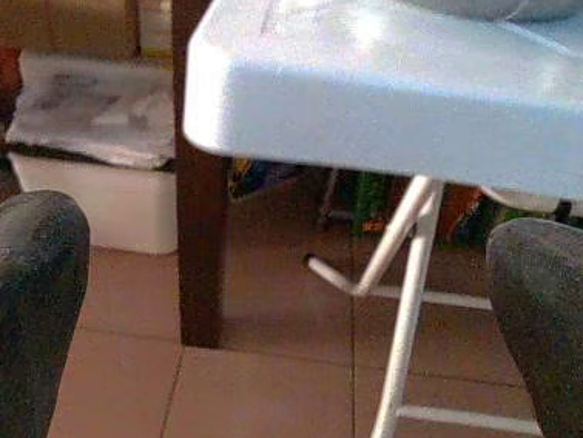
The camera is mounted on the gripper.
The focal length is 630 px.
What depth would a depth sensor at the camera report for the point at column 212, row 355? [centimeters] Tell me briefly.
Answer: Somewhere near 100.2 cm.
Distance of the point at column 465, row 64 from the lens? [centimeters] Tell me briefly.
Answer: About 25.4 cm from the camera.
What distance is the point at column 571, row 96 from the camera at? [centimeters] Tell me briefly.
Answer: About 24.0 cm.
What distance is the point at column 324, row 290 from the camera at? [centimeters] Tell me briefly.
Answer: 113.6 cm from the camera.
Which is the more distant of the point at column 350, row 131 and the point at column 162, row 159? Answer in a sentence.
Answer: The point at column 162, row 159 lies farther out.
